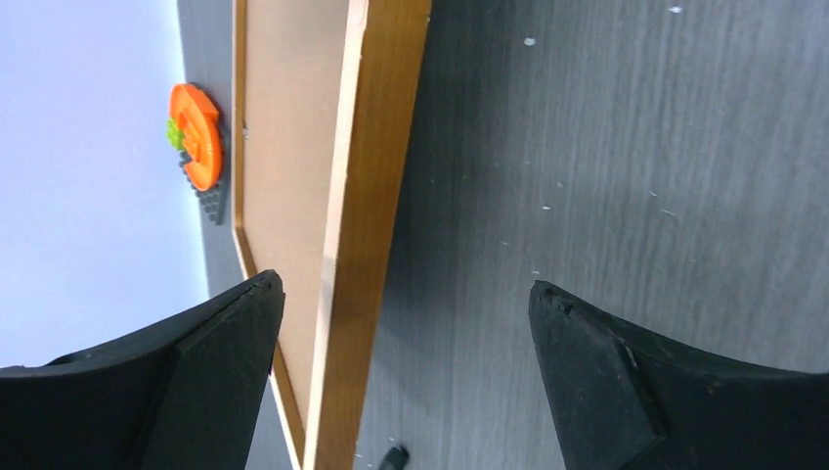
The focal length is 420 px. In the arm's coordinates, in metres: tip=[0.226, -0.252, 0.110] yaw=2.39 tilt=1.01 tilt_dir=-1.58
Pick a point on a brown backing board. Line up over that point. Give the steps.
Brown backing board: pixel (327, 54)
Going straight down, the gripper lands at: (548, 246)
Error right in the picture ≈ -0.100 m
Error up in the picture ≈ 0.098 m
Picture right, in the arm's axes = (cos(yaw), sin(yaw)) = (cos(2.39), sin(2.39)) = (-0.731, 0.683)
Picture up, in the arm's axes = (-sin(yaw), cos(yaw)) = (-0.683, -0.731)
Move = error right * picture right + error up * picture up = -0.100 * (-0.731, 0.683) + 0.098 * (-0.683, -0.731) = (0.006, -0.140) m
Target = tip + move = (0.226, -0.252) + (0.006, -0.140) = (0.232, -0.392) m
Length of the move = sqrt(0.006^2 + (-0.140)^2) = 0.140 m
Already lined up (within 0.02 m)? 0.140 >= 0.02, so no
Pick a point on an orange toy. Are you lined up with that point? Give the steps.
Orange toy: pixel (194, 113)
Going straight down, the gripper lands at: (548, 246)
Error right in the picture ≈ -0.420 m
Error up in the picture ≈ 0.091 m
Picture right, in the arm's axes = (cos(yaw), sin(yaw)) = (cos(2.39), sin(2.39)) = (-0.731, 0.683)
Picture up, in the arm's axes = (-sin(yaw), cos(yaw)) = (-0.683, -0.731)
Move = error right * picture right + error up * picture up = -0.420 * (-0.731, 0.683) + 0.091 * (-0.683, -0.731) = (0.245, -0.353) m
Target = tip + move = (0.226, -0.252) + (0.245, -0.353) = (0.471, -0.605) m
Length of the move = sqrt(0.245^2 + (-0.353)^2) = 0.430 m
Lined up (within 0.02 m)? 0.430 >= 0.02, so no
